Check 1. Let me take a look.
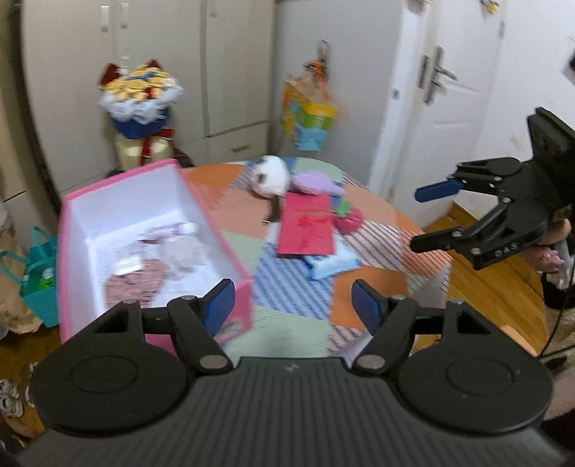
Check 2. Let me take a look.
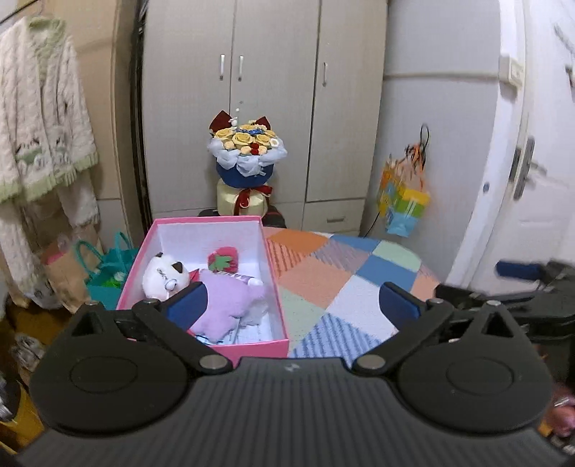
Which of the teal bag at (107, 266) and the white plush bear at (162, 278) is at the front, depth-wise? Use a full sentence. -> Looking at the teal bag at (107, 266) and the white plush bear at (162, 278), what sits nearer the lens is the white plush bear.
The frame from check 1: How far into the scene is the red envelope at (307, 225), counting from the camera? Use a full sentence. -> The distance from the camera to the red envelope at (307, 225) is 458 millimeters.
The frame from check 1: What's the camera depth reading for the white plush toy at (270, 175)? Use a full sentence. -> The distance between the camera and the white plush toy at (270, 175) comes out to 502 millimeters.
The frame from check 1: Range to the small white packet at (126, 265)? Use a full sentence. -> Relative to the camera, the small white packet at (126, 265) sits at a depth of 315 millimeters.
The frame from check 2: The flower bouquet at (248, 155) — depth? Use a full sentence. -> The depth of the flower bouquet at (248, 155) is 812 millimeters.
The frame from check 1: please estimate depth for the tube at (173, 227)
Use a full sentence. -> Looking through the camera, the tube at (173, 227) is about 384 millimeters away.
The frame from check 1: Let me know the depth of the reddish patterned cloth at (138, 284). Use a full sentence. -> Relative to the camera, the reddish patterned cloth at (138, 284) sits at a depth of 314 millimeters.
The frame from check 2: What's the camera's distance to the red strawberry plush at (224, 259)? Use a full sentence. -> The camera sees the red strawberry plush at (224, 259) at a depth of 482 millimeters.
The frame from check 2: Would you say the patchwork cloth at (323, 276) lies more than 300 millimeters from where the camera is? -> yes
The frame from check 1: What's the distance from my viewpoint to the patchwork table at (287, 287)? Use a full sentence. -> The patchwork table at (287, 287) lies at roughly 383 millimeters from the camera.
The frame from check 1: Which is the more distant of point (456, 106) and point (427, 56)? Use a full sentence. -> Out of point (456, 106) and point (427, 56), the one further from the camera is point (456, 106).
